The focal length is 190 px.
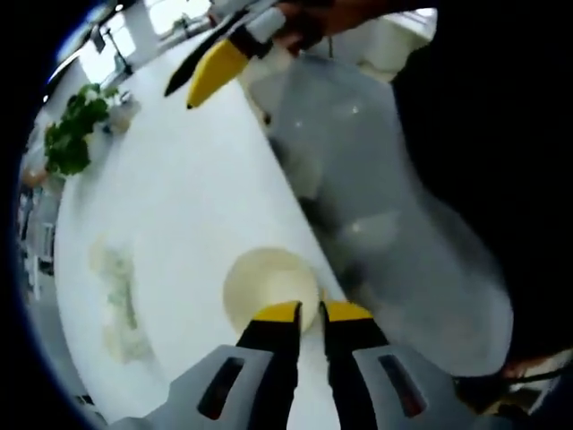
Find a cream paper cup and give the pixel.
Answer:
[264, 288]

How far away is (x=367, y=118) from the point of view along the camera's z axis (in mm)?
179

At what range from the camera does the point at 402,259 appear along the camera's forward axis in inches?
7.34

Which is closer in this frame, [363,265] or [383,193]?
[383,193]

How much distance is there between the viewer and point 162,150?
317mm

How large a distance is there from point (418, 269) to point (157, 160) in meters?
0.498

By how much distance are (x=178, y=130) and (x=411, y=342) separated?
57.1 cm

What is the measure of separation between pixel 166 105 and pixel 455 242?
715 millimetres

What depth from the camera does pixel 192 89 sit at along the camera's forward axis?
7.5cm

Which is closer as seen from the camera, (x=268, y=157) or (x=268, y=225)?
(x=268, y=225)

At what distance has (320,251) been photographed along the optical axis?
0.800ft

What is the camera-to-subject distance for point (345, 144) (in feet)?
0.711

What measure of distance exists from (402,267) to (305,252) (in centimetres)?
12.1

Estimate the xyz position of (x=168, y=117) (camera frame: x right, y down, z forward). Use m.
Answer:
(-0.370, -0.276, 0.358)

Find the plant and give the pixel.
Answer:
[72, 134]

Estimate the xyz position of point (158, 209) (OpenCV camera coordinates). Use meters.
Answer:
(-0.270, -0.020, 0.271)

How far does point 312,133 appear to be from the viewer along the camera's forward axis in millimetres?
251

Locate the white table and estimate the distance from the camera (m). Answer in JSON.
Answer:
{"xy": [179, 197], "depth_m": 0.276}

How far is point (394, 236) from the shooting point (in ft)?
0.637

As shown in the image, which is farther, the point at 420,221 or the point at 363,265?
the point at 363,265
